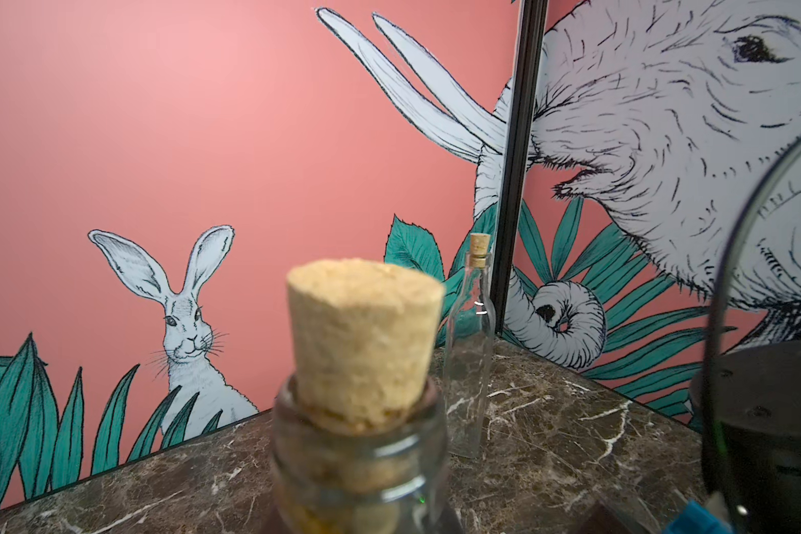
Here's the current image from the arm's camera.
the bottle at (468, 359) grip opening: 5.6 cm
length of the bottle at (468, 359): 27.4 cm
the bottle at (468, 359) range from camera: 41.2 cm
